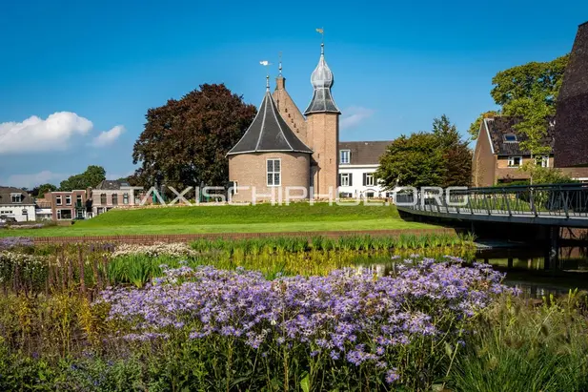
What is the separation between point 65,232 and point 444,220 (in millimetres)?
20597

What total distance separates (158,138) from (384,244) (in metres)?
35.3

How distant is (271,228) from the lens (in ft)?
92.7

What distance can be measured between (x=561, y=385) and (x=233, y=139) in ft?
146

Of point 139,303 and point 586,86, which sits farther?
point 586,86

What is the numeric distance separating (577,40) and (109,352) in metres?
31.8

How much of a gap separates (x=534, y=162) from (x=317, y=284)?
128 ft

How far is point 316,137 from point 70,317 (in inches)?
1596

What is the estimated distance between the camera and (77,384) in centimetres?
524

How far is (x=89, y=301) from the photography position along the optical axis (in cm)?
864

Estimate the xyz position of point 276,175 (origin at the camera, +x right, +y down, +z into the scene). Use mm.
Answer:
(-1413, -1648, 44094)

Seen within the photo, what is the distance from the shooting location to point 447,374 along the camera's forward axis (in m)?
4.87

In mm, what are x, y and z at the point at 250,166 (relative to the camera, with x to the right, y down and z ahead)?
(-3603, -2428, 44000)

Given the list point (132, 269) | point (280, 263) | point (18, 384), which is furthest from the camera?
point (280, 263)

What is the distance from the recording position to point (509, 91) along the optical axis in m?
54.6

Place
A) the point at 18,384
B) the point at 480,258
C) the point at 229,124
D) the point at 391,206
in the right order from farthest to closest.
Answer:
the point at 229,124 → the point at 391,206 → the point at 480,258 → the point at 18,384

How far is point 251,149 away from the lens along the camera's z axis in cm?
4394

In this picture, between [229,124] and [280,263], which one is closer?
[280,263]

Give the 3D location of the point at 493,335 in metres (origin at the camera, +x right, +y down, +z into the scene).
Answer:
(2.12, 1.48, 5.70)

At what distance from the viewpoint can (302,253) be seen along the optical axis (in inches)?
725

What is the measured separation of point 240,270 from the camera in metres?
6.05

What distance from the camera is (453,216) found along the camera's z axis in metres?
22.8

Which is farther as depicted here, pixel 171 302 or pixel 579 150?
pixel 579 150
